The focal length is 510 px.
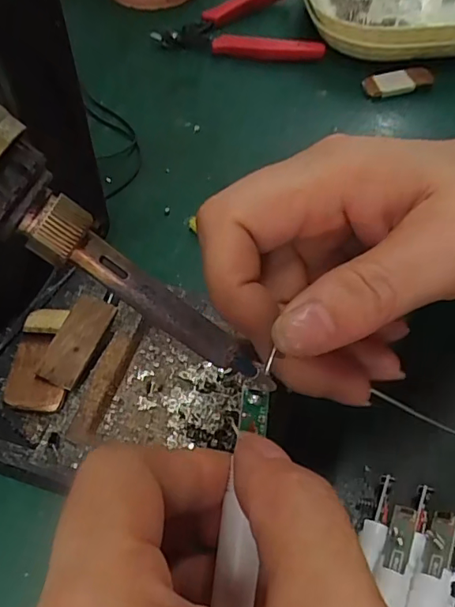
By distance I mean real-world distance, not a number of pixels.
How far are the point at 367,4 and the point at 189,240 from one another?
0.25 m

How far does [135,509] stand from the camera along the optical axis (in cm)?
10.0

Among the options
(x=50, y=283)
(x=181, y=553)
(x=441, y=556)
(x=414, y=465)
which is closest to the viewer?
(x=181, y=553)

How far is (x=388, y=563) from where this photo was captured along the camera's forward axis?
0.17 m

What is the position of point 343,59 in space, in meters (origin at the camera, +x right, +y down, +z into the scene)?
(0.079, -0.166, 0.366)

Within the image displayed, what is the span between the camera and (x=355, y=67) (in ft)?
1.20

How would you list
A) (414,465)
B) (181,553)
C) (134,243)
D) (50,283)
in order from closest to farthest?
(181,553) < (414,465) < (50,283) < (134,243)

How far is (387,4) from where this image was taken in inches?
15.49

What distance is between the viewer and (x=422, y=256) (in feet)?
0.46

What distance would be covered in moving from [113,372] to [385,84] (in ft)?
0.87

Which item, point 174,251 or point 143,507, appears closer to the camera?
point 143,507

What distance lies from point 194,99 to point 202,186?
0.08 m

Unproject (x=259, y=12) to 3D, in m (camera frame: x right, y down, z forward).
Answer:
(0.024, -0.219, 0.403)

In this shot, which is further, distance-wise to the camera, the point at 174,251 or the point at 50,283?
the point at 174,251

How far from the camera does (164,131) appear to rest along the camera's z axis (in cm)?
32.1

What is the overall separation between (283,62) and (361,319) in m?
0.29

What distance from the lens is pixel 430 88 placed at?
0.35m

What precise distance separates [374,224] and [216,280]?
0.161 feet

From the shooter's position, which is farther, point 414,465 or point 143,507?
point 414,465

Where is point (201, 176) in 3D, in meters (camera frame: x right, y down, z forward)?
(-0.016, -0.073, 0.303)

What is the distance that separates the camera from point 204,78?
14.01 inches

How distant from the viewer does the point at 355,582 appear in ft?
0.30

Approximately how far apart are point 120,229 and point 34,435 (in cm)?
12.0
